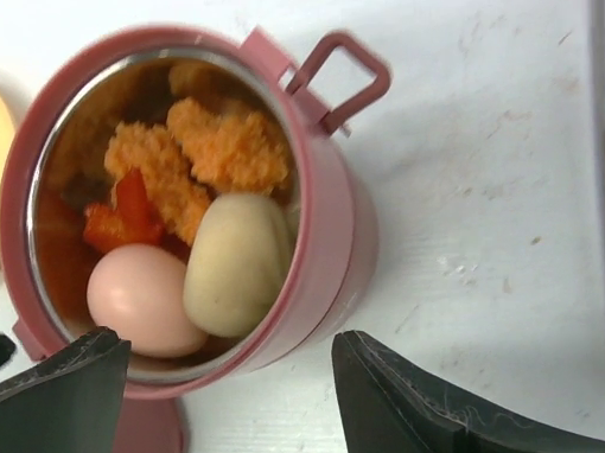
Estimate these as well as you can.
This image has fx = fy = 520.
Would it be correct to say the round maroon steel-lined lunch-box tier sits farther from the lens than the maroon disc lid?
no
Which statement about distance from the camera is true: the maroon disc lid is nearer or the round maroon steel-lined lunch-box tier is nearer?
the round maroon steel-lined lunch-box tier is nearer
